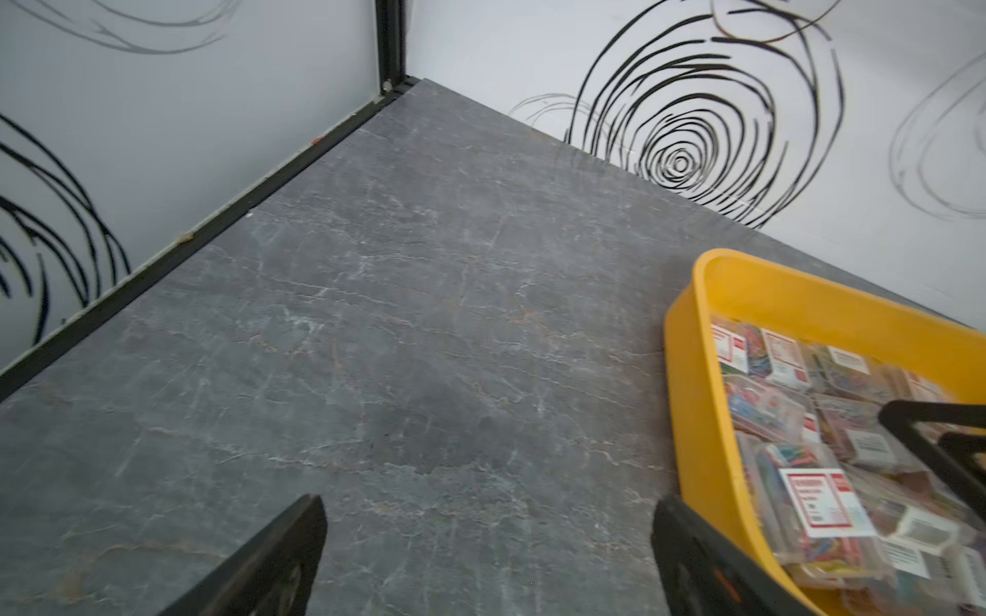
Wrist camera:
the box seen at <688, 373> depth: 25.5 centimeters.
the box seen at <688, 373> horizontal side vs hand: Right.
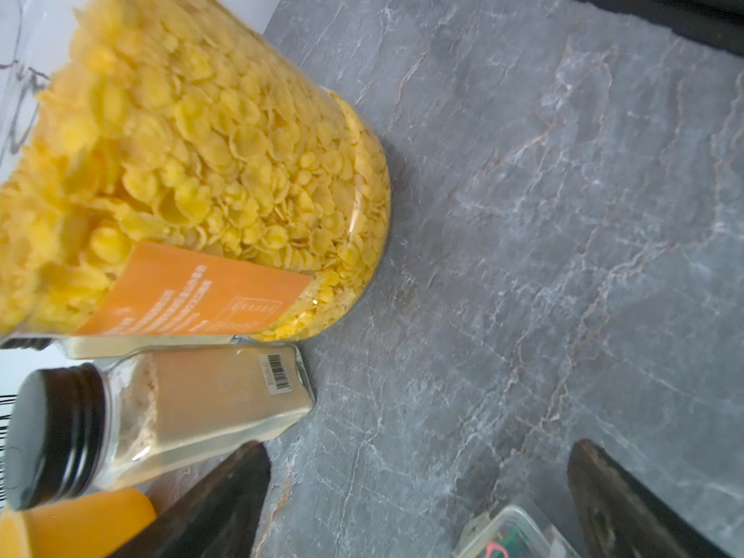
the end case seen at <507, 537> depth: 12.6 centimeters.
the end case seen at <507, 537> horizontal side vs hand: Right.
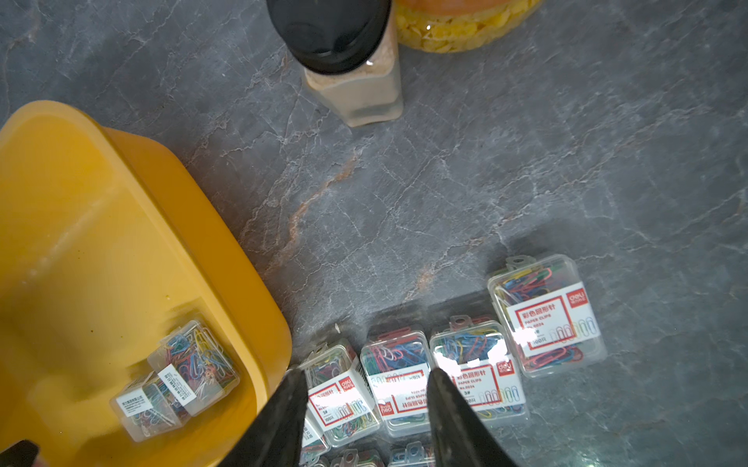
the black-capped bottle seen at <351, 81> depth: 11.4 centimeters.
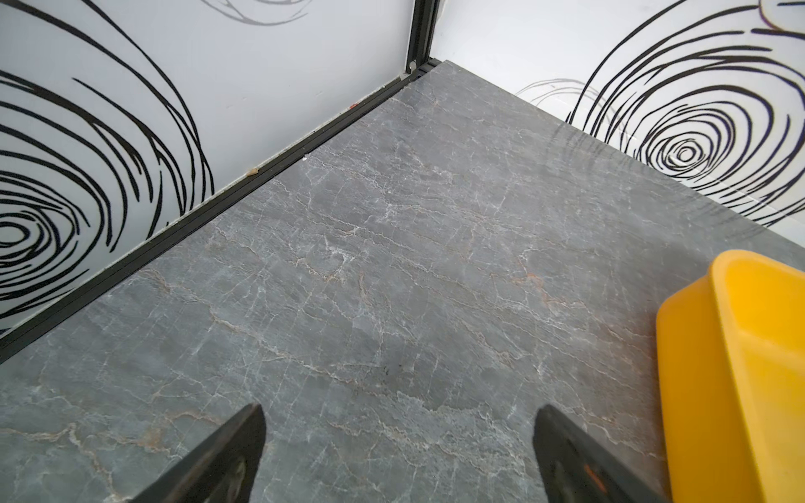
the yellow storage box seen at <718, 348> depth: 18.9 centimeters.
